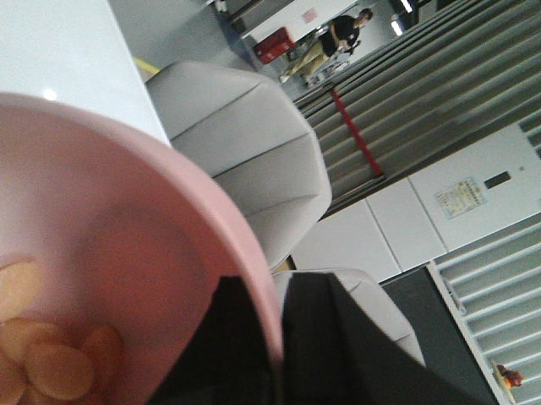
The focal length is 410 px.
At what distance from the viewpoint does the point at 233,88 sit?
891 mm

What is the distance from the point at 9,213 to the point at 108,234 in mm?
35

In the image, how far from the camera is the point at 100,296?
0.170 metres

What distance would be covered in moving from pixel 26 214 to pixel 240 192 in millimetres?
754

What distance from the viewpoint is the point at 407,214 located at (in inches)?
101.19

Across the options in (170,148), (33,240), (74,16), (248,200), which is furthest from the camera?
(248,200)

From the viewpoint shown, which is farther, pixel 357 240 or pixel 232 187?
pixel 357 240

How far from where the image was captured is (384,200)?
2630 millimetres

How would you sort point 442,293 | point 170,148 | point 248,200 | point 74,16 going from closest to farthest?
point 170,148 → point 74,16 → point 248,200 → point 442,293

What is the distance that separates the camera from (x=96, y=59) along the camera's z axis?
0.609 m

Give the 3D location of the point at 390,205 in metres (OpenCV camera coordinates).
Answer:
(0.739, 0.073, 2.614)

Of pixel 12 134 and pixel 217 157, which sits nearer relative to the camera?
pixel 12 134

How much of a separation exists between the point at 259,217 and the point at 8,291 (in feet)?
2.357

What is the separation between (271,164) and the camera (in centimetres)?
92.3

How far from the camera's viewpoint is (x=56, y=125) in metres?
0.120

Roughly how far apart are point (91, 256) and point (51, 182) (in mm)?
35

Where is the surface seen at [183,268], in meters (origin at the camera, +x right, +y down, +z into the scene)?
(-0.035, 0.030, 0.164)

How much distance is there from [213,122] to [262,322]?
842mm

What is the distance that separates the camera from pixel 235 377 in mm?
83

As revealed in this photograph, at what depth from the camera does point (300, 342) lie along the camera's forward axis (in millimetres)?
93

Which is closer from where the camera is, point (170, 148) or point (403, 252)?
point (170, 148)

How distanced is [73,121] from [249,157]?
0.816m

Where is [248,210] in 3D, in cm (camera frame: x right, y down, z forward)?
(-5.3, 3.6, 88.9)
